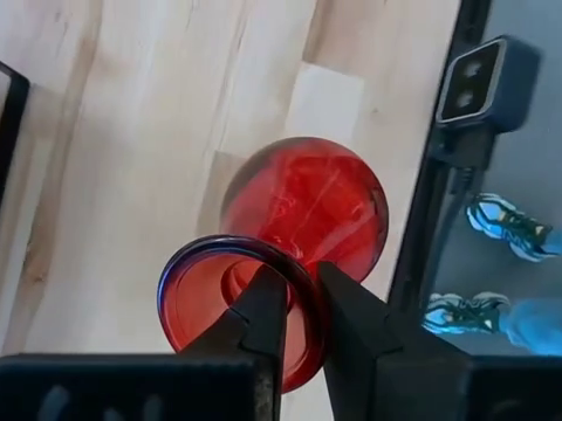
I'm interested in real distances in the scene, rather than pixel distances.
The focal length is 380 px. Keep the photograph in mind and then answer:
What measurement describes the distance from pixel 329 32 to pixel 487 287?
1.241m

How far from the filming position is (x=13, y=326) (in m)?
0.219

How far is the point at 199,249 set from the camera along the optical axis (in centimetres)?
9.9

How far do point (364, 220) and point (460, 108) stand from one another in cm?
13.8

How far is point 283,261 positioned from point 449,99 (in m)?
0.196

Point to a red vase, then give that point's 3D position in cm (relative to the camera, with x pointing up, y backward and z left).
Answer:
(308, 216), at (-0.2, -12.0, -0.8)

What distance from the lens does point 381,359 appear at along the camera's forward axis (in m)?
0.061

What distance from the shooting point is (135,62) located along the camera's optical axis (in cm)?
22.5

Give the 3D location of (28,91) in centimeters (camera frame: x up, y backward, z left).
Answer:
(7.0, -21.6, 14.8)

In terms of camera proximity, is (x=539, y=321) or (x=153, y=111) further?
(x=539, y=321)

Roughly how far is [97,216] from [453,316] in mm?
1150

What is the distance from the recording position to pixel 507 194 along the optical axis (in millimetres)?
1233

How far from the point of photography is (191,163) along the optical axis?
0.763 ft

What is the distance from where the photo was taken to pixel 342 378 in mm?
80

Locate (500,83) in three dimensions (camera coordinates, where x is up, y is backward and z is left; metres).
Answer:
(0.067, -0.204, -0.116)

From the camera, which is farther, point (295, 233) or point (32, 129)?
point (32, 129)

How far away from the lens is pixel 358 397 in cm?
7.1

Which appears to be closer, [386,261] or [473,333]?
[386,261]
